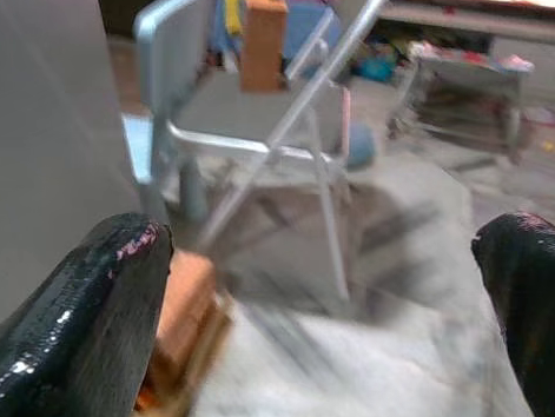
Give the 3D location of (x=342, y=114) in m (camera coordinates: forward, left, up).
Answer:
(1.105, -0.151, 0.218)

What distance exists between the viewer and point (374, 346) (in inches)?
42.23

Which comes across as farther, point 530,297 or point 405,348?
point 405,348

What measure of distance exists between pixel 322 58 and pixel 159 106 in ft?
1.53

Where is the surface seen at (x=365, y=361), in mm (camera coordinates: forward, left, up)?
(1045, -195, -336)

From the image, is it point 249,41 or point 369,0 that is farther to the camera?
point 249,41

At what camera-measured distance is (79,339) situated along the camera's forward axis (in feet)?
0.21

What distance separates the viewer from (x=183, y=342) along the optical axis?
0.93 meters

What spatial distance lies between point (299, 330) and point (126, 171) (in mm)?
552

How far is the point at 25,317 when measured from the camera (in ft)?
0.21

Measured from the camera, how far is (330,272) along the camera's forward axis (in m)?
1.26

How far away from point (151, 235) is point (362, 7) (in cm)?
84.1

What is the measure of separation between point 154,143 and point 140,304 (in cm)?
99.5

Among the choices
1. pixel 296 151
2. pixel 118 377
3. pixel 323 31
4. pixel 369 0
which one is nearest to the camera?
pixel 118 377

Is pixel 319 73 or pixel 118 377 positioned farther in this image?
pixel 319 73

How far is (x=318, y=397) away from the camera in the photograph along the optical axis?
976 millimetres

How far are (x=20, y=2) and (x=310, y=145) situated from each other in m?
0.54

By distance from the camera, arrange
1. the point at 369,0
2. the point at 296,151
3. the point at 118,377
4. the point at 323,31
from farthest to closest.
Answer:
the point at 323,31 → the point at 296,151 → the point at 369,0 → the point at 118,377

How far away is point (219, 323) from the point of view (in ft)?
3.47

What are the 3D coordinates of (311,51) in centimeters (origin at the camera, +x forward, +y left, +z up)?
(122.7, -8.8, 40.7)

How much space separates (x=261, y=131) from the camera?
3.306 feet

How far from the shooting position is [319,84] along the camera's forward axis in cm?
85.1

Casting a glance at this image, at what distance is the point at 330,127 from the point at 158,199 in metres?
0.43
